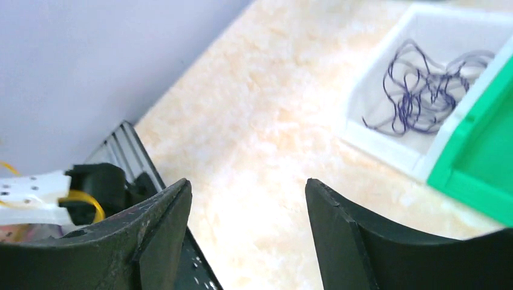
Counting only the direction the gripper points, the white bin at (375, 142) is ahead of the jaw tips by 120 millimetres.
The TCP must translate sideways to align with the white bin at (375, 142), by 143 millimetres to the right.
